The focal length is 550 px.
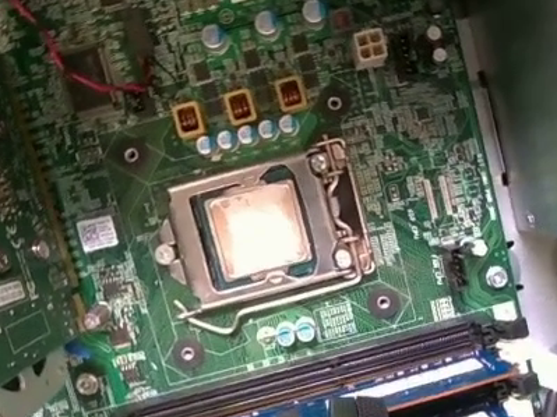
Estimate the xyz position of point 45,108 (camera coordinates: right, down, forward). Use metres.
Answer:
(-0.082, -0.035, 0.203)

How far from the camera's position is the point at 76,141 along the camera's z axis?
203 mm

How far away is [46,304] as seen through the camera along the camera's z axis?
174 millimetres

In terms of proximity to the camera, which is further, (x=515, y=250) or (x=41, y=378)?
(x=515, y=250)

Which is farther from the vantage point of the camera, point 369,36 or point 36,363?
point 369,36

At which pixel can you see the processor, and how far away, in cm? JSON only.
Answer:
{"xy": [258, 225], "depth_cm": 19.7}

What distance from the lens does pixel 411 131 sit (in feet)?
0.658

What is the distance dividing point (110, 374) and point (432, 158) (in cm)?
14.3

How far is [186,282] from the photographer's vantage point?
7.88 inches

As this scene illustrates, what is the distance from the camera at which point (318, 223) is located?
0.647 ft

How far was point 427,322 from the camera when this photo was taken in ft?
0.662

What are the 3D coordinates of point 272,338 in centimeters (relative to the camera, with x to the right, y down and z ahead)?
(-0.2, 4.8, 20.3)

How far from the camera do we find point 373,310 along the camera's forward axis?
20.1 centimetres

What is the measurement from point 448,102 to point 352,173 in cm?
4.4

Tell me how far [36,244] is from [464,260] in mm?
146

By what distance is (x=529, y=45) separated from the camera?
0.168 metres

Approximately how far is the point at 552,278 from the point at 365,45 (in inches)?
4.54
